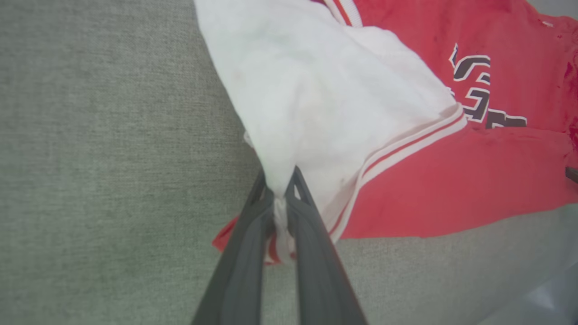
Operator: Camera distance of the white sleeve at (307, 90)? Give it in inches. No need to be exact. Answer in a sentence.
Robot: In camera coordinates, the white sleeve at (307, 90) has a depth of 5 in.
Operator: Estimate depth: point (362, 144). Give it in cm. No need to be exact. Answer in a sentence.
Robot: The estimated depth of point (362, 144) from the camera is 14 cm.
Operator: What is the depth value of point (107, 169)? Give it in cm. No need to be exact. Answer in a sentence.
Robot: The distance between the lens and point (107, 169) is 10 cm.
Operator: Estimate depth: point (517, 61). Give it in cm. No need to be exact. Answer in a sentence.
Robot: The depth of point (517, 61) is 22 cm.
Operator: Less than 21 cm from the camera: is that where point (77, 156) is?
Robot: Yes.
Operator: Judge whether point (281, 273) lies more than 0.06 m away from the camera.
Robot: Yes.
